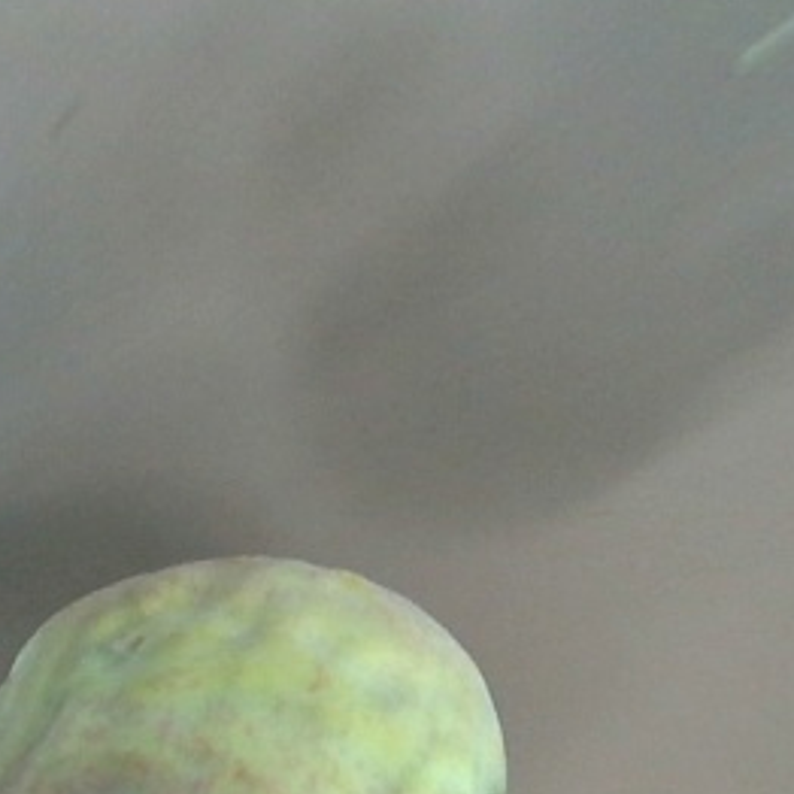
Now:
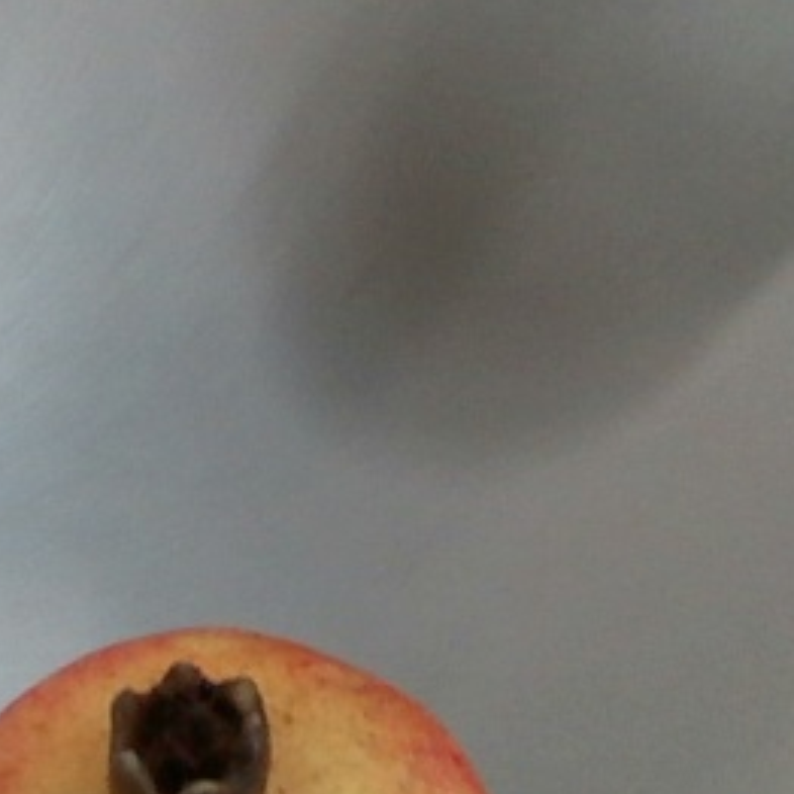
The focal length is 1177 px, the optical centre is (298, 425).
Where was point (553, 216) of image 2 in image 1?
[313, 69]
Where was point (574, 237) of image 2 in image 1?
[327, 99]
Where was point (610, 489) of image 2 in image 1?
[289, 386]
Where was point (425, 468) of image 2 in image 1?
[111, 310]
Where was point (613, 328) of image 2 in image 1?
[338, 209]
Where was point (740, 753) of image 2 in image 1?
hidden
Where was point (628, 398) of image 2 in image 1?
[333, 290]
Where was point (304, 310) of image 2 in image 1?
[35, 91]
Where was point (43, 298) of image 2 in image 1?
out of view
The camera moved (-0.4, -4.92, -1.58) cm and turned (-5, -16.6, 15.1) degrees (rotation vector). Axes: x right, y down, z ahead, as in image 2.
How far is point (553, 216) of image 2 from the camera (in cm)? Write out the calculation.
Same point in image 1: (313, 69)
Lens distortion: small
Corrected for the turn = (313, 69) rotated by (5, 16.6, -15.1) degrees = (551, -99)
Shift in y = -99 − 216 = -315 px
Pixels from centre = -99 − 425 = -524 px
Depth = (focal length × move down − pixels from centre × move ahead) / shift = (1177 × (-4.92) − (-524) × (-1.58)) / (-315) = (-5790.84 − 827.92) / (-315) = -6618.76 / (-315) = 21.0 cm
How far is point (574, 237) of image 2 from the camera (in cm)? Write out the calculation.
Same point in image 1: (327, 99)
Lens distortion: small
Corrected for the turn = (327, 99) rotated by (5, 16.6, -15.1) degrees = (574, -73)
Shift in y = -73 − 237 = -310 px
Pixels from centre = -73 − 425 = -498 px
Depth = (focal length × move down − pixels from centre × move ahead) / shift = (1177 × (-4.92) − (-498) × (-1.58)) / (-310) = (-5790.84 − 786.84) / (-310) = -6577.68 / (-310) = 21.2 cm
